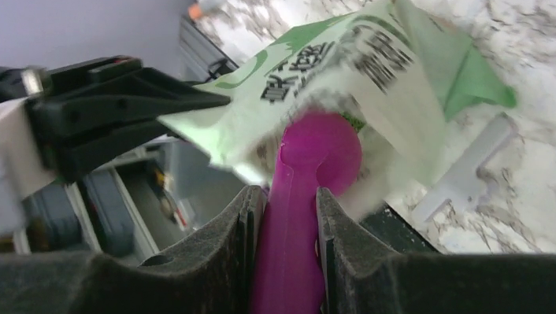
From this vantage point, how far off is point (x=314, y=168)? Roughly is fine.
155 mm.

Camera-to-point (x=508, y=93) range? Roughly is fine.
281 mm.

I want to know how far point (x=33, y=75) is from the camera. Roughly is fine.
218 mm.

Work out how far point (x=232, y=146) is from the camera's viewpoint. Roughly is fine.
211 mm.

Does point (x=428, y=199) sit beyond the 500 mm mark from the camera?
No.

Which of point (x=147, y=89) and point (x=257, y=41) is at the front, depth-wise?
Point (x=147, y=89).

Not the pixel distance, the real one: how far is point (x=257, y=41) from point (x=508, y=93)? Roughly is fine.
387 mm.

